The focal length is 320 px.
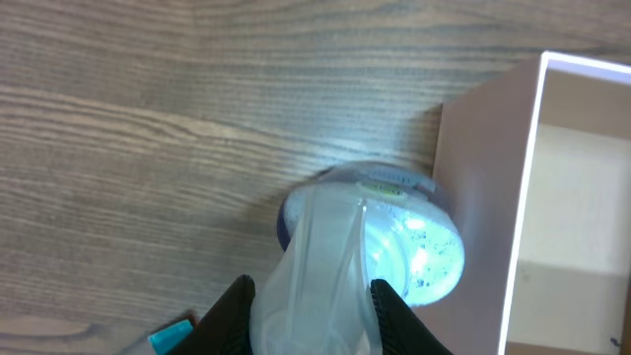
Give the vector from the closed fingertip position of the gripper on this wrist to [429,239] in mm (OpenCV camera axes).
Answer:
(50, -7, 45)

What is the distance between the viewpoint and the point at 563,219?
26.6 cm

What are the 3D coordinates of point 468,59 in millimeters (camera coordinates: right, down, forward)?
(125, -98, 263)

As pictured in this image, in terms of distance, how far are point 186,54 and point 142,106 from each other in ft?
0.17

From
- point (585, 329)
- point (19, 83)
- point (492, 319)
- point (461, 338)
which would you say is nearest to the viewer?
point (492, 319)

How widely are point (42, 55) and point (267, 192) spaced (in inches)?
7.60

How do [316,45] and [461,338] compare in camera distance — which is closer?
[461,338]

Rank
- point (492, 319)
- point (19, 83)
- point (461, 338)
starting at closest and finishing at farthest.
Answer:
point (492, 319)
point (461, 338)
point (19, 83)

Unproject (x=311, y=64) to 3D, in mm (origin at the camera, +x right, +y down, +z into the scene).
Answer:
(-5, -89, 251)

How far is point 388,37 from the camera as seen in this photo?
257mm

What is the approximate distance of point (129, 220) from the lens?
0.24 metres

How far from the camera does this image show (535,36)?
26.8 centimetres

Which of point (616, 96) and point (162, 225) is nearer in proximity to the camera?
point (616, 96)

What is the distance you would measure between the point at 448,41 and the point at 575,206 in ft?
0.57

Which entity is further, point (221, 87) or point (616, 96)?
point (221, 87)

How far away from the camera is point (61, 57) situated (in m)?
0.23

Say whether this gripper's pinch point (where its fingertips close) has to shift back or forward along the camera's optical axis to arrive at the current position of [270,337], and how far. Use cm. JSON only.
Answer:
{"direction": "back", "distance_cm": 1.9}

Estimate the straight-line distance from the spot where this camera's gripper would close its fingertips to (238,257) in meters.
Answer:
0.16

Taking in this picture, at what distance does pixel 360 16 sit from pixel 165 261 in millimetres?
243

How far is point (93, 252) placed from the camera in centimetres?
23.3

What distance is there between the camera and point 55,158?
232mm

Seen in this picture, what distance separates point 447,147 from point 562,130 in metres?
0.11

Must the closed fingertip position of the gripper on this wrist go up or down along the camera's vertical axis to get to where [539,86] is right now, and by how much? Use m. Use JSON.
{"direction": "up", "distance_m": 0.079}

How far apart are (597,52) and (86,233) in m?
0.44

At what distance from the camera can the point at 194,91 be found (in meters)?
0.24

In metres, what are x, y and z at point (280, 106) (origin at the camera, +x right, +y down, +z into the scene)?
(-0.028, -0.056, 0.248)

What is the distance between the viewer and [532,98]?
6.19 inches
